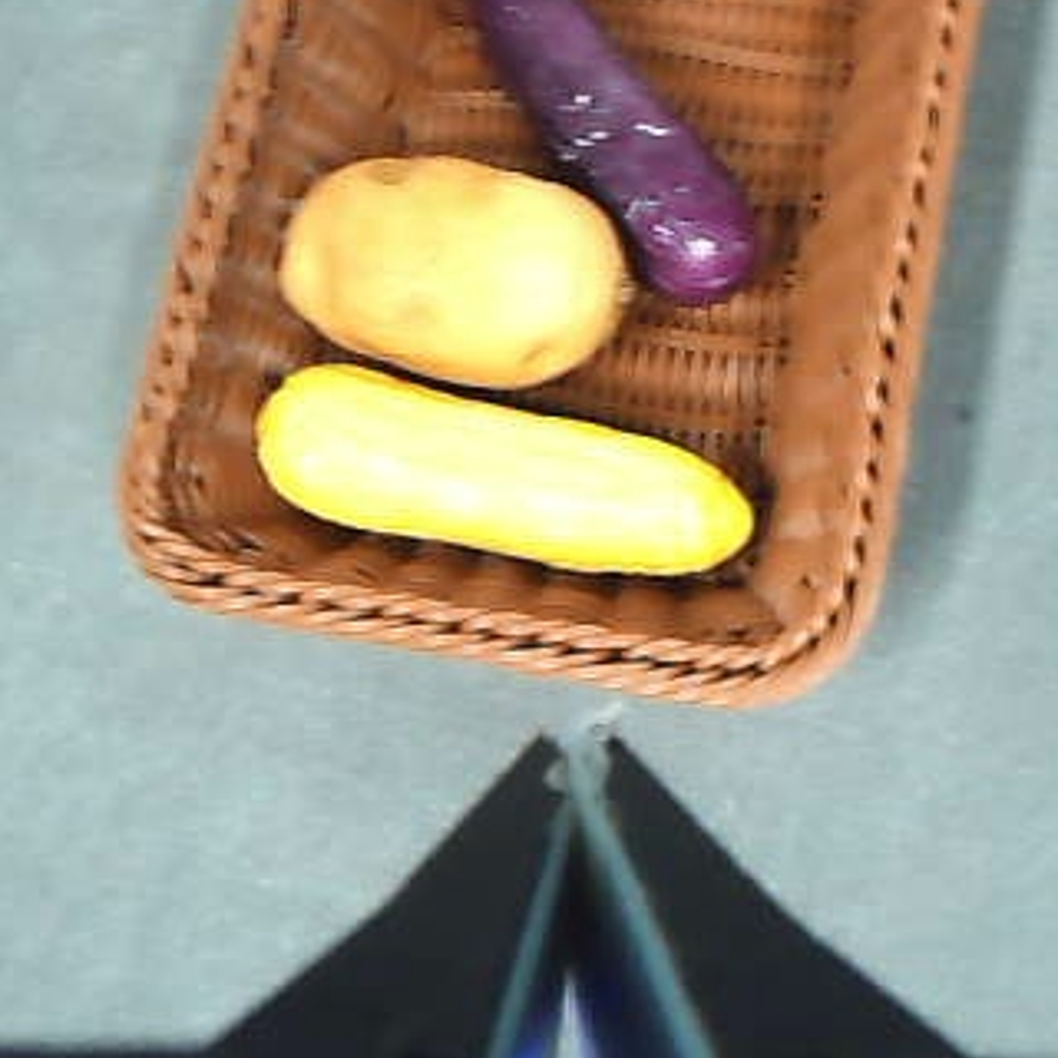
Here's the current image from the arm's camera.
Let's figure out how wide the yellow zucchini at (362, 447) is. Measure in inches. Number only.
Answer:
1.4
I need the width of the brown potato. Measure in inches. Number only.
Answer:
2.2
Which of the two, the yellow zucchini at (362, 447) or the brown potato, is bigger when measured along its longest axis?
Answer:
yellow zucchini
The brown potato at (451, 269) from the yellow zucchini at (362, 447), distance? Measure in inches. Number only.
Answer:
2.0
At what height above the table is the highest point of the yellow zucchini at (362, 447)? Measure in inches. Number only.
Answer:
2.2
